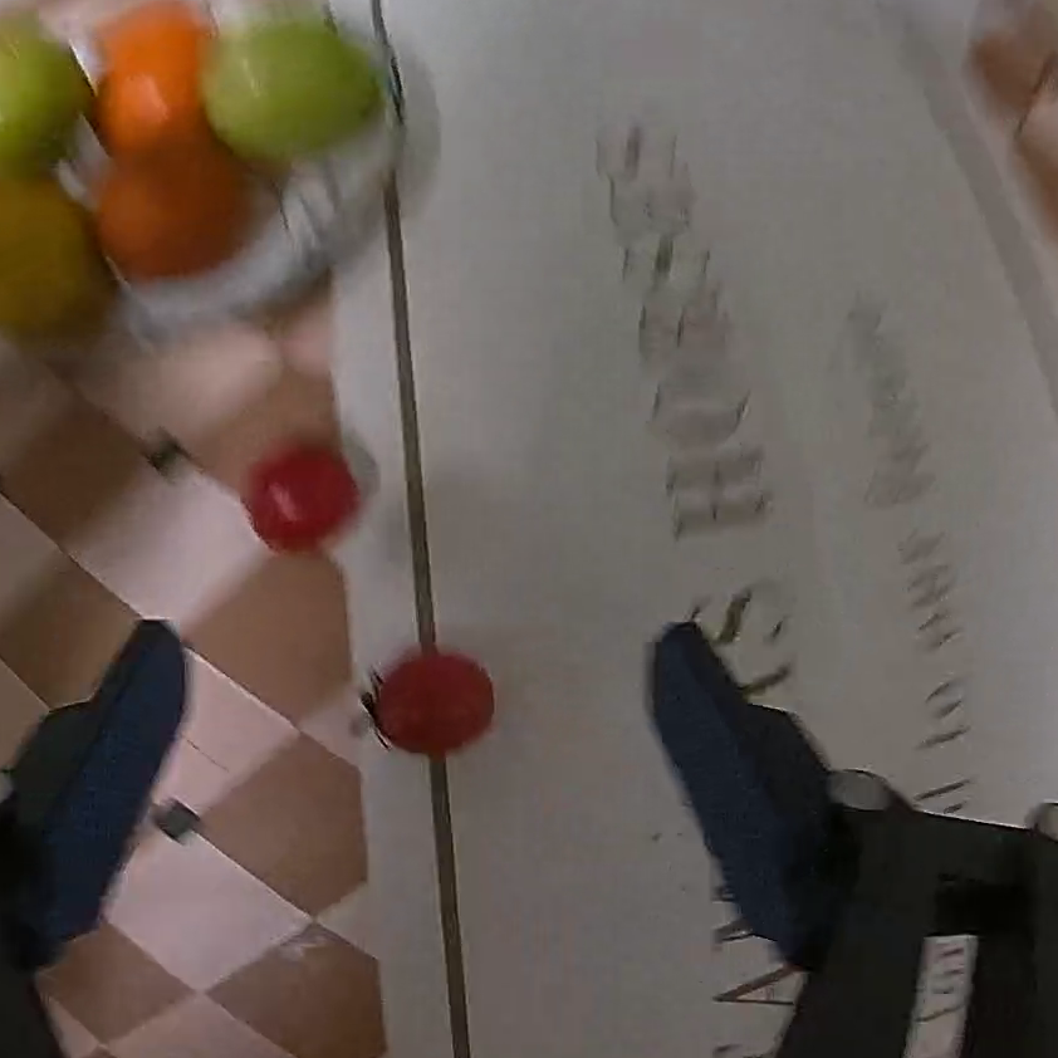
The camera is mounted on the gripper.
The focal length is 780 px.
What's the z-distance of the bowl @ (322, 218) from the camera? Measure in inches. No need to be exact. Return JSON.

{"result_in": 10}

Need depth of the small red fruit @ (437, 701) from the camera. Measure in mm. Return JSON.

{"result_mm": 188}

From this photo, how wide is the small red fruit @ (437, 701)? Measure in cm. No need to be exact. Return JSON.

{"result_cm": 3}

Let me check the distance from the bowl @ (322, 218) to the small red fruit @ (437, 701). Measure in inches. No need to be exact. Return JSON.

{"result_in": 6}

